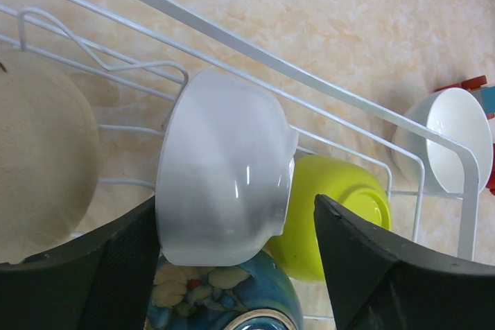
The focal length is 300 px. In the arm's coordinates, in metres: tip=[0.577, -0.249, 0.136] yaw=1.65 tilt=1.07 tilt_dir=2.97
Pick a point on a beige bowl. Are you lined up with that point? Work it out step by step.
Beige bowl: at (4, 157)
Spot straight below the gripper: (239, 202)
Offset right in the picture ≈ -0.096 m
Offset up in the picture ≈ 0.015 m
Picture right, in the arm's axes = (cos(yaw), sin(yaw)) = (cos(1.65), sin(1.65)) = (-0.079, 0.997)
Picture up, in the arm's axes = (-sin(yaw), cos(yaw)) = (-0.997, -0.079)
Move = offset right × picture right + offset up × picture up = -0.096 × (-0.079, 0.997) + 0.015 × (-0.997, -0.079) = (-0.007, -0.097) m
Goal = tip + move = (0.577, -0.249) + (-0.007, -0.097) = (0.570, -0.346) m
Length of the move = √((-0.007)² + (-0.097)²) = 0.097 m
Lined up (within 0.02 m)? 0.097 ≥ 0.02, so no
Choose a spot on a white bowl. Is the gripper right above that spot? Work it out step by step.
White bowl: at (218, 170)
Spot straight below the gripper: (239, 202)
Offset right in the picture ≈ -0.021 m
Offset up in the picture ≈ 0.012 m
Picture right, in the arm's axes = (cos(yaw), sin(yaw)) = (cos(1.65), sin(1.65)) = (-0.079, 0.997)
Picture up, in the arm's axes = (-sin(yaw), cos(yaw)) = (-0.997, -0.079)
Move = offset right × picture right + offset up × picture up = -0.021 × (-0.079, 0.997) + 0.012 × (-0.997, -0.079) = (-0.010, -0.022) m
Goal = tip + move = (0.577, -0.249) + (-0.010, -0.022) = (0.567, -0.271) m
Length of the move = √((-0.010)² + (-0.022)²) = 0.024 m
Lined up (within 0.02 m)? 0.024 ≥ 0.02, so no
